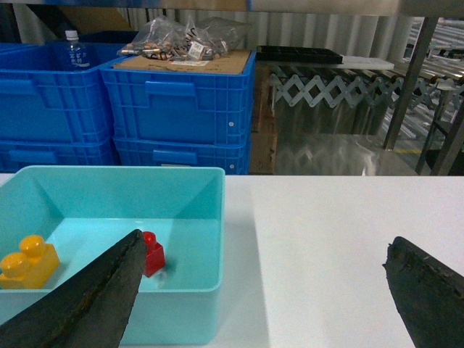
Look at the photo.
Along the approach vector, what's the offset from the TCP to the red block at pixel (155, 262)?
0.206 m
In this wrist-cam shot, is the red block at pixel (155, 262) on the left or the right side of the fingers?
Left
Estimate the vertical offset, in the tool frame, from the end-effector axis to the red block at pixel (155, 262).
Down by 0.224 m
